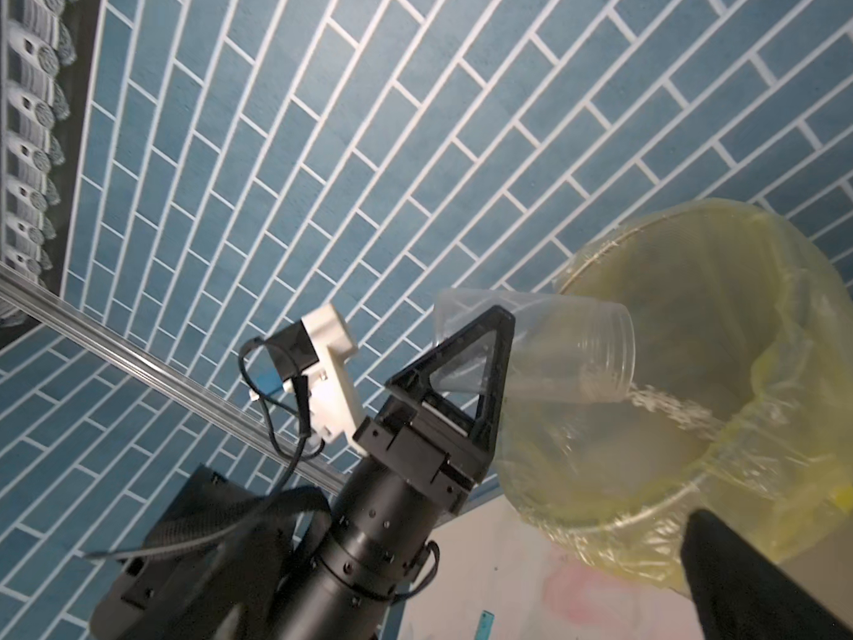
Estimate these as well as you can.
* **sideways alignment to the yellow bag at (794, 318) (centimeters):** 16 to the right
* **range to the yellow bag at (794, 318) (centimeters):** 20
